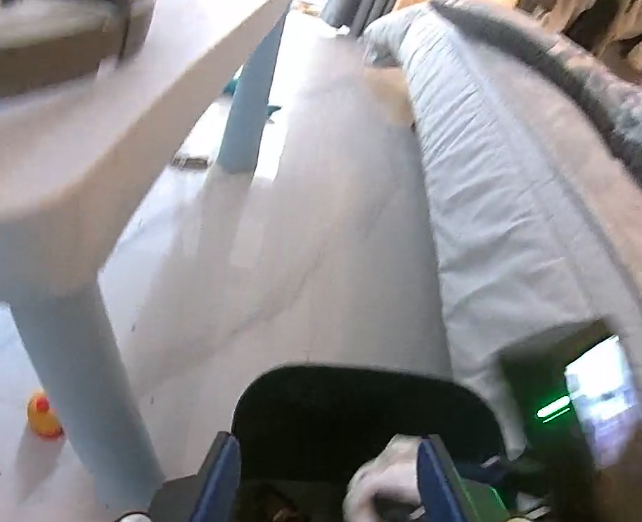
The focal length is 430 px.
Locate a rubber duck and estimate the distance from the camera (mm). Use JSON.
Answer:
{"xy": [43, 417], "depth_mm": 431}

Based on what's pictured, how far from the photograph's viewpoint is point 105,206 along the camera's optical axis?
14.1 centimetres

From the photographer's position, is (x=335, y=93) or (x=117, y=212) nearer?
(x=117, y=212)

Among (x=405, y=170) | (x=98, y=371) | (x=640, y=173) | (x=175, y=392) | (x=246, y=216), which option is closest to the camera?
(x=98, y=371)

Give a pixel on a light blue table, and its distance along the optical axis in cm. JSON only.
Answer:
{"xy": [50, 164], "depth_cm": 12.3}

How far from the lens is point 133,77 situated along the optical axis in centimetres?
17.3

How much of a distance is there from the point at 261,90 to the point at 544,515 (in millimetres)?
797

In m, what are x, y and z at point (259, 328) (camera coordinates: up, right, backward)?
(-0.100, -0.094, -0.642)

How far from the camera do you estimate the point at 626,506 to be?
104mm

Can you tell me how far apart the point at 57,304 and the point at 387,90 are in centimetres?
142.3

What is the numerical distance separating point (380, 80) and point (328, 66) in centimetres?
19.0

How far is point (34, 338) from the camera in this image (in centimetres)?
16.9

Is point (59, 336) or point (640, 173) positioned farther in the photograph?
point (640, 173)

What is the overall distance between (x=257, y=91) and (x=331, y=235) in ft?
1.030

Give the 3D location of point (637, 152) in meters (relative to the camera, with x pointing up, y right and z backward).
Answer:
(0.148, 0.369, -0.401)

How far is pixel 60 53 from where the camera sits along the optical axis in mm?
139

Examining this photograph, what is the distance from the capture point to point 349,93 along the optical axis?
4.237 ft

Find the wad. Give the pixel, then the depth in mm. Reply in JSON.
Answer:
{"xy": [374, 494], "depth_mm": 222}

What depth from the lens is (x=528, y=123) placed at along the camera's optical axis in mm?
474

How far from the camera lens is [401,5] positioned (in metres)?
1.569
